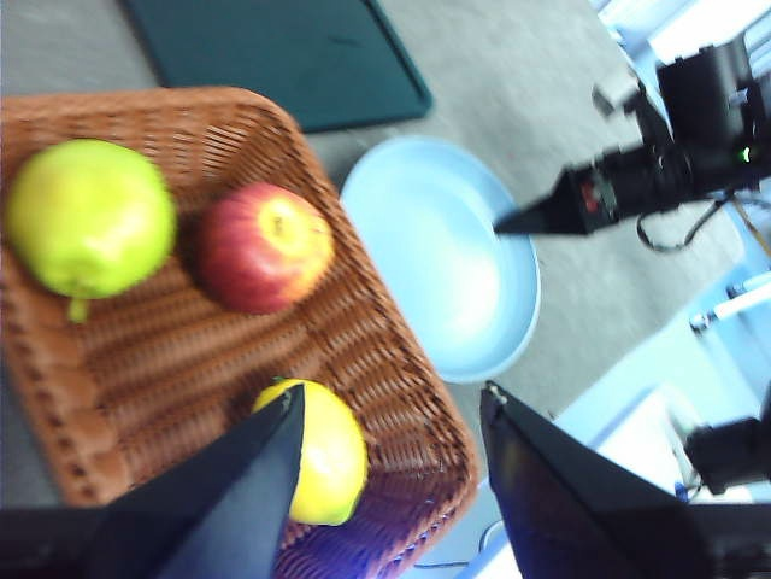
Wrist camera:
Along the tool axis, the lemon at (328, 452) sits beyond the tool tip by 11.8 cm.
To bring the tool in line with the black tray at (278, 62), nudge it left.
Seen from the hand camera, aiming at the black tray at (278, 62) calls for a shift up.
In the wrist camera image, pointing straight at the lemon at (328, 452) requires the gripper to move down.
Measured along the approach axis, the fingertips are short of the black tray at (278, 62) by 38.8 cm.
